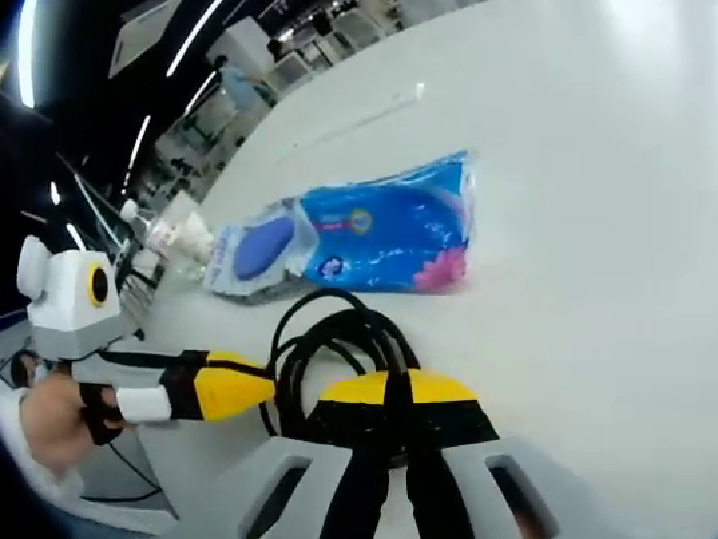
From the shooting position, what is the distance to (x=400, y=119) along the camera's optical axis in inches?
11.45

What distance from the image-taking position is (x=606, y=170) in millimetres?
116

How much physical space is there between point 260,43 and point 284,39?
1.949 meters

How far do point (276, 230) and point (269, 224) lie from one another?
2.8cm

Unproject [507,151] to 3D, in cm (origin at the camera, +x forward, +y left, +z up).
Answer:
(17.3, -10.7, 8.5)

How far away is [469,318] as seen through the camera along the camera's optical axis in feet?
0.447

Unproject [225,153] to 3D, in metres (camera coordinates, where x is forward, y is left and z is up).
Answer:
(4.117, 2.318, 1.885)

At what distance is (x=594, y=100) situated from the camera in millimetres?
138

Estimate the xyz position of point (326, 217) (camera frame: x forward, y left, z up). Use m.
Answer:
(0.209, 0.024, 0.039)

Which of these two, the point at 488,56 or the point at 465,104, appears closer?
the point at 465,104

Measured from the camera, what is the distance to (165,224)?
364 millimetres

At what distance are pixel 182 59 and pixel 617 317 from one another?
5.890m

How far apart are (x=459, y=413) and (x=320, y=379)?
0.120 metres

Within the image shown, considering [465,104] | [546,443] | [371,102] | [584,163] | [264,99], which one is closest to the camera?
[546,443]

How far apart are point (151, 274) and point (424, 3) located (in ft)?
7.732

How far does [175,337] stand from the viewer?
38.0 centimetres

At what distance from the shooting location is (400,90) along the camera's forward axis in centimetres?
34.4

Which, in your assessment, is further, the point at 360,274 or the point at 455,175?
the point at 360,274

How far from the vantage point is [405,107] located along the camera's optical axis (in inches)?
11.83

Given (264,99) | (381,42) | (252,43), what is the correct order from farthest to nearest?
(252,43)
(264,99)
(381,42)

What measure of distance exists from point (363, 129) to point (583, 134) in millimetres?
267

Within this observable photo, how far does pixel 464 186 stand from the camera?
14.0cm

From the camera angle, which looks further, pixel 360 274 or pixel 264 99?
pixel 264 99
